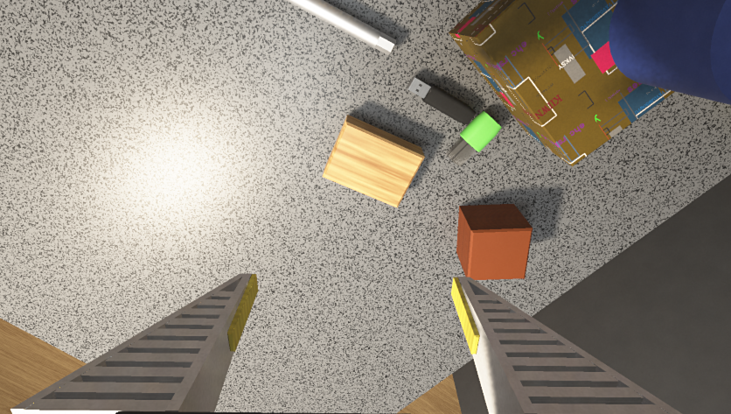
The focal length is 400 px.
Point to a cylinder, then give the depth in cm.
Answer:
(677,44), 13.8 cm

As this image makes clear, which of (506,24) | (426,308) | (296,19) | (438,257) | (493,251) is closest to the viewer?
(506,24)

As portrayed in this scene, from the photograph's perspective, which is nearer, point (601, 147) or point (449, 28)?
point (449, 28)

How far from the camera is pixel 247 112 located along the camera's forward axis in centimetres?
25.7

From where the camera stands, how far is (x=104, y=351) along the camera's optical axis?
1.142 feet

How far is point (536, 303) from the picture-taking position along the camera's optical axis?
1.059 feet

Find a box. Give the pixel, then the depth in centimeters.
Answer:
(555,69), 18.3 centimeters

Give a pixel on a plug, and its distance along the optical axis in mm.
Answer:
[442, 101], 242 mm

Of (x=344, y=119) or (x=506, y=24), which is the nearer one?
(x=506, y=24)

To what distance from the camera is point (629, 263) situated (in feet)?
2.272

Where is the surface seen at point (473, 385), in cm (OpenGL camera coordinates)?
(21.3, -35.3, -78.6)

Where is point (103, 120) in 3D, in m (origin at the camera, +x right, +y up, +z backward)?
(-0.172, 0.057, -0.260)

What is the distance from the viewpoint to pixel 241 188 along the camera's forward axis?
28.1 centimetres

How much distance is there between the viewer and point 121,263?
12.14 inches

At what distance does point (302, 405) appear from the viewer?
377 mm

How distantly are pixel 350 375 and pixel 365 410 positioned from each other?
0.162ft

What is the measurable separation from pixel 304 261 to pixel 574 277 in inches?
8.34

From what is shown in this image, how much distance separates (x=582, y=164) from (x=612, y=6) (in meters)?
0.123

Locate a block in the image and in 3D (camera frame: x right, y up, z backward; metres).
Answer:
(372, 161), at (0.005, 0.029, -0.248)

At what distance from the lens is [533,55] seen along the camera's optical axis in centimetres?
18.0

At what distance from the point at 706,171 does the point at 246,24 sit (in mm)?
319
